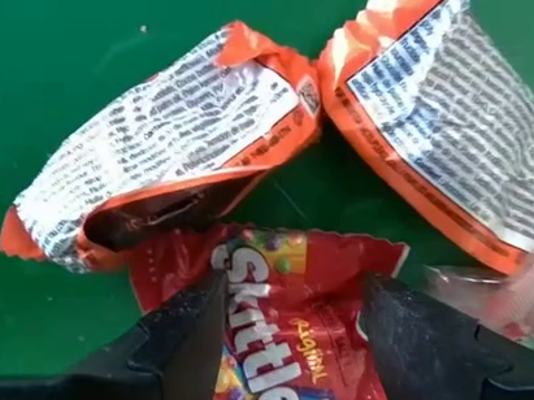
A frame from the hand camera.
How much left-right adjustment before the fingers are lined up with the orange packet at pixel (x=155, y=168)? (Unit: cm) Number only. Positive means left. 3.0
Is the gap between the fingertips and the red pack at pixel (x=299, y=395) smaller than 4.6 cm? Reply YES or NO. YES
